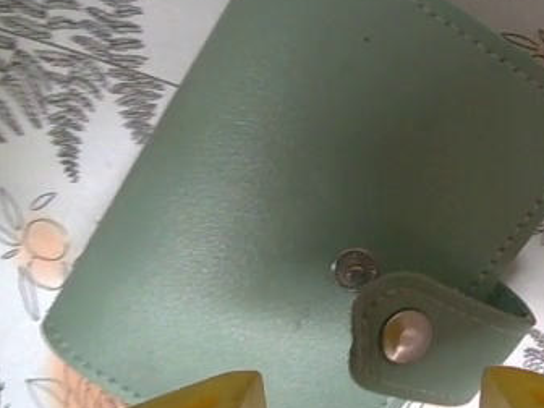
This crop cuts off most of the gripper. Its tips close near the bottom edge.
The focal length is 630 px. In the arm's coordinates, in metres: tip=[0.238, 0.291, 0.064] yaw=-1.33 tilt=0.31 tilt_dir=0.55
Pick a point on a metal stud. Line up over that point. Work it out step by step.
Metal stud: pixel (357, 269)
Spot straight below the gripper: (381, 351)
Offset right in the picture ≈ -0.005 m
Offset up in the picture ≈ 0.009 m
Picture right, in the arm's axes = (cos(yaw), sin(yaw)) = (cos(-1.33), sin(-1.33)) = (0.238, -0.971)
Picture up, in the arm's axes = (-sin(yaw), cos(yaw)) = (0.971, 0.238)
Move = offset right · picture right + offset up · picture up = -0.005 · (0.238, -0.971) + 0.009 · (0.971, 0.238) = (0.008, 0.007) m
Target = tip + move = (0.238, 0.291) + (0.008, 0.007) = (0.246, 0.298) m
Distance to move = √(0.008² + 0.007²) = 0.011 m
Lined up already (within 0.02 m)? 0.011 < 0.02, so yes
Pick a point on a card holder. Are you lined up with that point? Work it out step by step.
Card holder: pixel (331, 175)
Spot straight below the gripper: (381, 351)
Offset right in the picture ≈ -0.010 m
Offset up in the picture ≈ 0.028 m
Picture right, in the arm's axes = (cos(yaw), sin(yaw)) = (cos(-1.33), sin(-1.33)) = (0.238, -0.971)
Picture up, in the arm's axes = (-sin(yaw), cos(yaw)) = (0.971, 0.238)
Move = offset right · picture right + offset up · picture up = -0.010 · (0.238, -0.971) + 0.028 · (0.971, 0.238) = (0.025, 0.016) m
Target = tip + move = (0.238, 0.291) + (0.025, 0.016) = (0.263, 0.307) m
Distance to move = √(0.025² + 0.016²) = 0.030 m
Lined up (within 0.02 m)? 0.030 ≥ 0.02, so no
